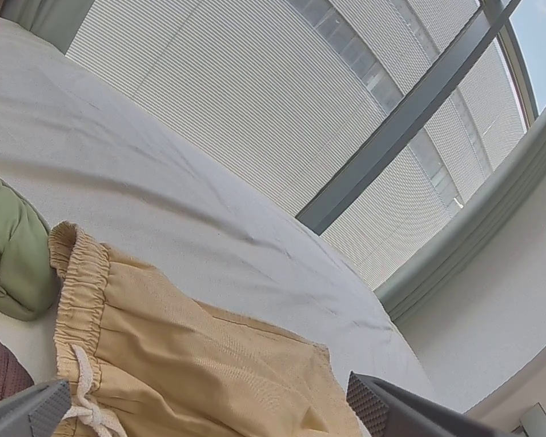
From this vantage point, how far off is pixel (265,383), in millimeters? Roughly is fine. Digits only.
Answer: 212
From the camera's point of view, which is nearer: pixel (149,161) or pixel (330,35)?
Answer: pixel (149,161)
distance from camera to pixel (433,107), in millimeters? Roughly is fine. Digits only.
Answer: 1366
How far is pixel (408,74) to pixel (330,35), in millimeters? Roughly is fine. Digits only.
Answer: 488
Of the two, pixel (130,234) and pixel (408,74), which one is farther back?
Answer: pixel (408,74)
